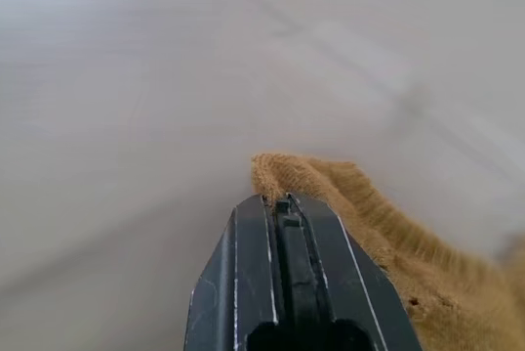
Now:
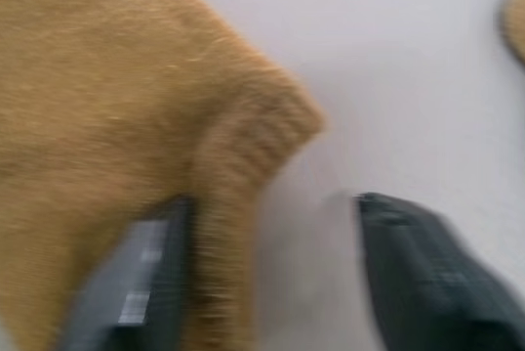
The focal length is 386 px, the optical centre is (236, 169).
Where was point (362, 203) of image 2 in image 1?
on the gripper
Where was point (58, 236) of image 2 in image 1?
out of view
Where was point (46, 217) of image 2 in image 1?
out of view
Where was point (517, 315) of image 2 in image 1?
on the gripper
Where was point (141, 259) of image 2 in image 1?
moved
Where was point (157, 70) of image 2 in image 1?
out of view
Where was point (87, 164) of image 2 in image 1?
out of view
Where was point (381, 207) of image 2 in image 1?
on the gripper
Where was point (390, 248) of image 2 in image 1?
on the gripper
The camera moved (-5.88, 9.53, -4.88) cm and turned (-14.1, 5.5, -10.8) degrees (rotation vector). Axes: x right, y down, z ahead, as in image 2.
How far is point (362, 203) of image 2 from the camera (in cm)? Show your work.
Same point in image 1: it moves with the camera, so can't triangulate
Estimated depth ≈ 9.3 cm
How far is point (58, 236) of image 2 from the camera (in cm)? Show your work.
Same point in image 1: out of view, so can't triangulate
Estimated depth ≈ 8.8 cm
